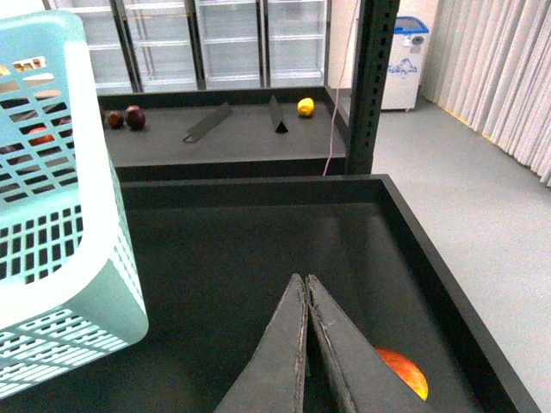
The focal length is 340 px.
1. Say which is nearer to the lens: the spot at (87, 90) or the spot at (10, 245).
the spot at (87, 90)
2. How far from the camera would you say the spot at (374, 282) is?
65.4 cm
3. How far is the spot at (58, 236) from me, looking through this camera?
39.3 cm
4. how far between the spot at (87, 90) and the spot at (20, 56)
13.4 cm
5. What's the range from the camera to the spot at (433, 275)?
60.0 cm
6. Is the spot at (289, 388) more than 3 cm from where the picture was taken? (yes/no)
yes
7. the camera and the spot at (20, 56) more than 71 cm apart? (yes/no)
no
